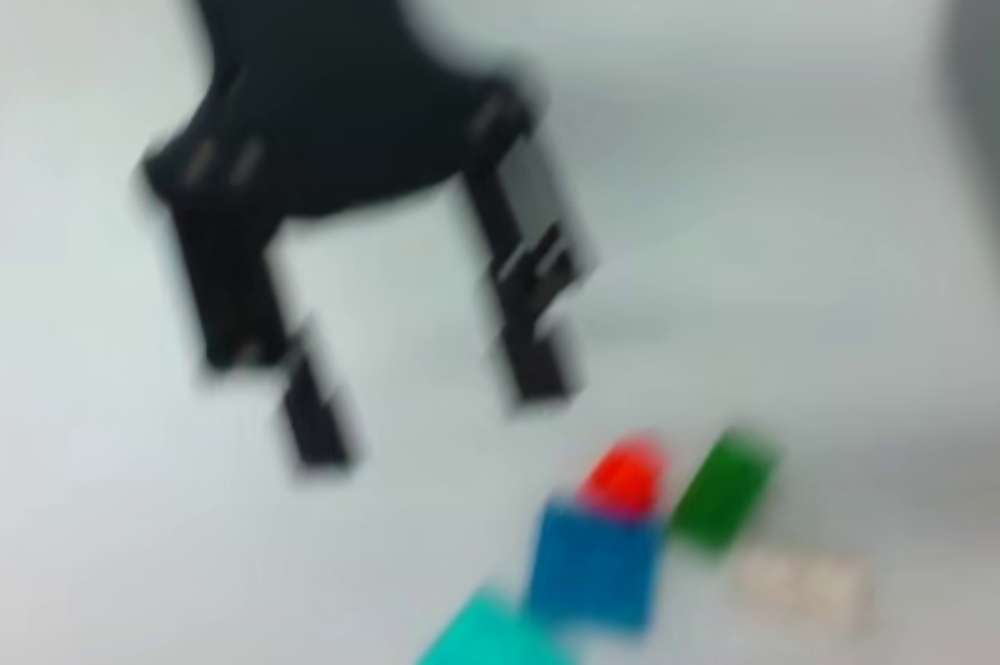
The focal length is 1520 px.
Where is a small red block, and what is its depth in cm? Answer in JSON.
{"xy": [623, 477], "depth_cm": 39.5}
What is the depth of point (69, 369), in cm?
44.7
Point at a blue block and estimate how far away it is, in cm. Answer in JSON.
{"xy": [595, 562], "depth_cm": 38.4}
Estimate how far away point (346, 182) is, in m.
0.283
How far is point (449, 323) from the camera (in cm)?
43.8
